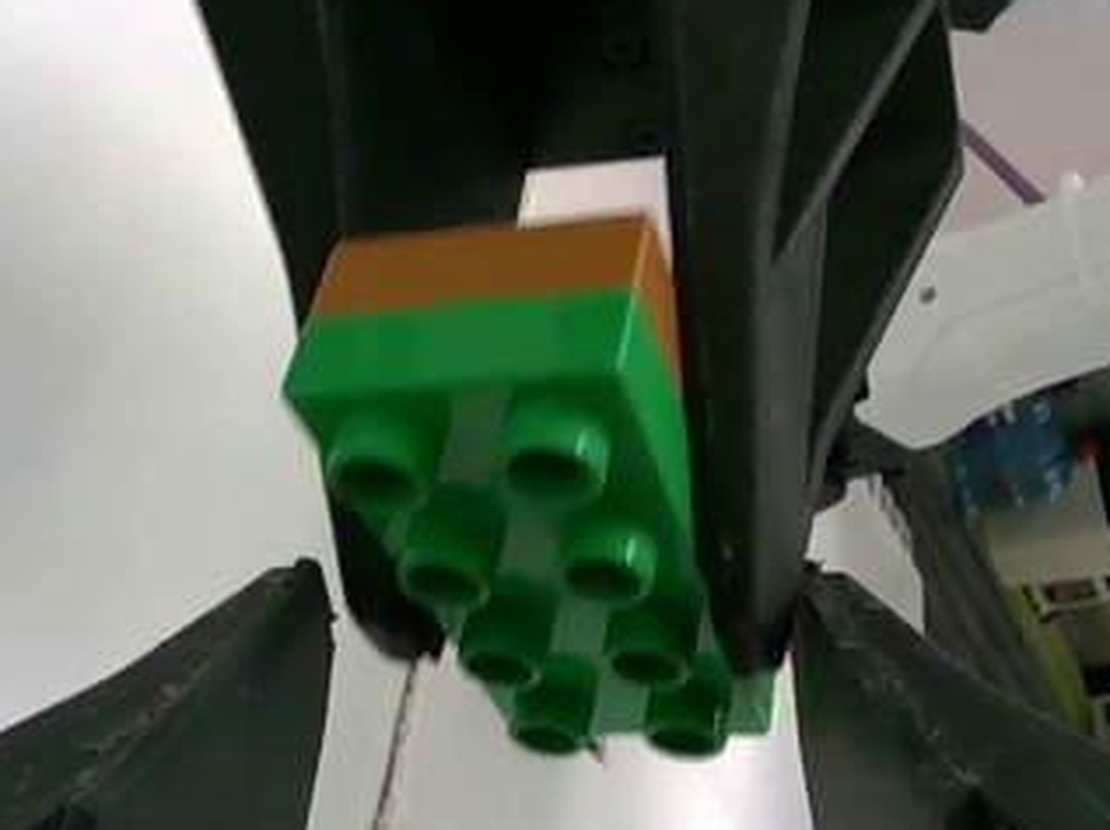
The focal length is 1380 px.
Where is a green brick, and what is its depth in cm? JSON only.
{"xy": [505, 443], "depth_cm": 11.3}
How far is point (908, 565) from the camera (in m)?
1.113
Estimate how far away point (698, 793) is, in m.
0.667
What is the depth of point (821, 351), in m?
0.157
